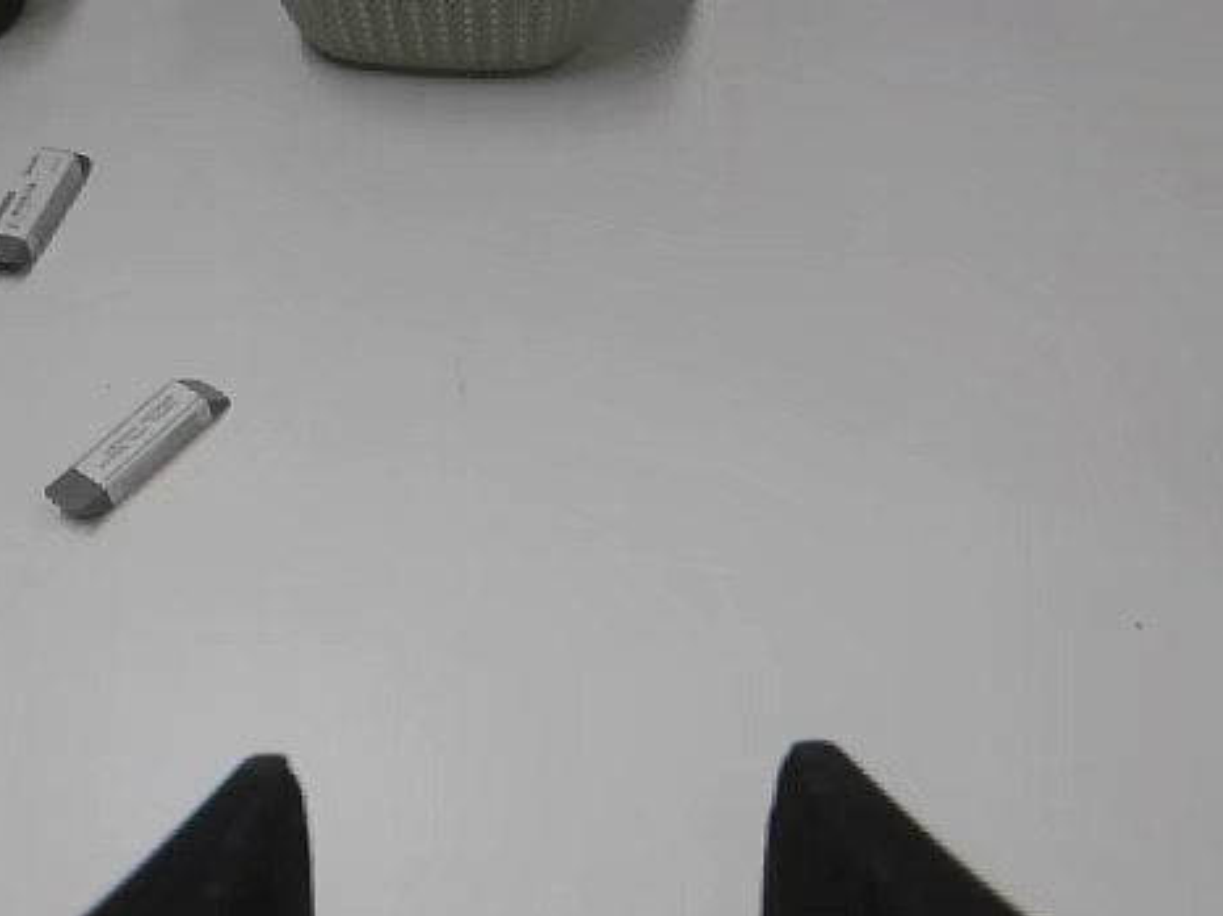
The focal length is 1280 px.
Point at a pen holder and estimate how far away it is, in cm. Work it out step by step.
Pixel: (465, 38)
Edges: (305, 36), (586, 36)
Apparent size = 586 − 305 = 281 px
Actual size ≈ 10.9 cm
Distance = focal length × actual size ÷ apparent size = 1280 × 10.9 ÷ 281 = 49.7 cm
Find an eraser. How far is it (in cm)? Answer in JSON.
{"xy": [35, 208], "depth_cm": 46.0}
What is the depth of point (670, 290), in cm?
45.2
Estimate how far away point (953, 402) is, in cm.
42.5
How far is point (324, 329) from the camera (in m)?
0.44
